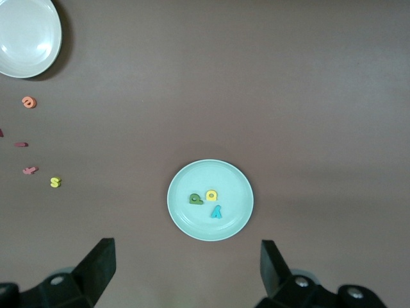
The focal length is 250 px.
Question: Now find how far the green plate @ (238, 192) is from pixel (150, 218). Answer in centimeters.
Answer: 22.7 centimeters

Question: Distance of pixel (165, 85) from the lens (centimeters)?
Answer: 55.2 centimeters

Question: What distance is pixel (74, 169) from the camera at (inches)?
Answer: 23.7 inches

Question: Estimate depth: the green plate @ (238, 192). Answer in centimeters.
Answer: 58.3 centimeters

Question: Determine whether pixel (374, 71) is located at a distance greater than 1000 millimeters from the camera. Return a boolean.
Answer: false

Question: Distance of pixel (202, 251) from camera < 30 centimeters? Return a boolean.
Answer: false

